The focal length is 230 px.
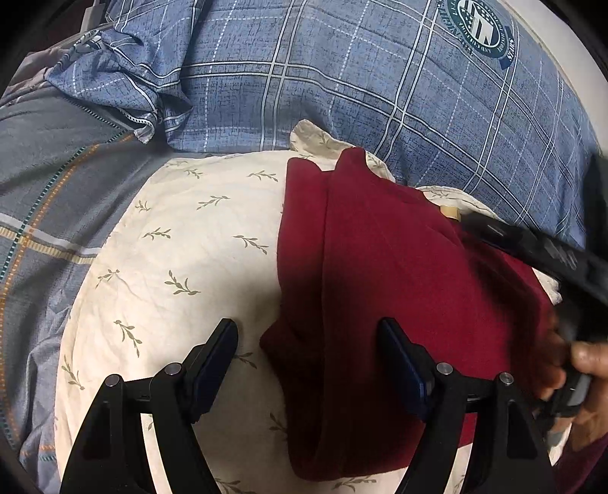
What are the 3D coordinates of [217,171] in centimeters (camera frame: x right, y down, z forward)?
(-8.2, -8.0, 19.4)

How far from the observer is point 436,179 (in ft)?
0.89

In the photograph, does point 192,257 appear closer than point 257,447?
No

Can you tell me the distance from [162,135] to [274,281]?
0.757ft

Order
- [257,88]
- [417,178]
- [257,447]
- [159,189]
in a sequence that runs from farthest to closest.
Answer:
1. [417,178]
2. [257,88]
3. [159,189]
4. [257,447]

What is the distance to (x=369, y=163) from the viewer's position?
249mm

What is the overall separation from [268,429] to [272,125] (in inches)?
11.11

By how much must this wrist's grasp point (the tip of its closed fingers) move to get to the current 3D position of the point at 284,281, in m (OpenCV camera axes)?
(-0.013, -0.022, 0.004)

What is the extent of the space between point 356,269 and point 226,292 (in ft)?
0.25

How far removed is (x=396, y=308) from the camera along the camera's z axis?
4.62 inches

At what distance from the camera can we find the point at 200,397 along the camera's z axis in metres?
0.07

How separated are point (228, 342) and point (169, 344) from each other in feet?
0.13

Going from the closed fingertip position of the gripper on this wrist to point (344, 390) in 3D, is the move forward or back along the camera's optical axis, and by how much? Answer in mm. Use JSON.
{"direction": "back", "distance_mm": 39}

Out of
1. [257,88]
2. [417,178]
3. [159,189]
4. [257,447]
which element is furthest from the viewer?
[417,178]

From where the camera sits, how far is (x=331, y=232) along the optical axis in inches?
5.44

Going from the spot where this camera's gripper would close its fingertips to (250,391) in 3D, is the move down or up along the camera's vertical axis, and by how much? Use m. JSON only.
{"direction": "down", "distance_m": 0.034}

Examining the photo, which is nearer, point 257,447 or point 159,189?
point 257,447

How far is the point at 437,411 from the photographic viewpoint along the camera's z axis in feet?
0.17

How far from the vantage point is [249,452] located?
0.08 metres

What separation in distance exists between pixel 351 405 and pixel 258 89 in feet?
0.94

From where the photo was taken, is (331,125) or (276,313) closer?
(276,313)

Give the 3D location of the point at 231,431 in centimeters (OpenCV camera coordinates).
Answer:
(-3.8, 8.6, 8.9)

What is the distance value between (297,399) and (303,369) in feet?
0.06

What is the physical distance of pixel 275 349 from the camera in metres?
0.11

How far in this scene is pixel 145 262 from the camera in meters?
0.13

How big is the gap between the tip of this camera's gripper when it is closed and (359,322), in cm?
3.4

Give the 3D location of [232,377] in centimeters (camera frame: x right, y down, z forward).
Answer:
(-3.9, 6.2, 10.7)
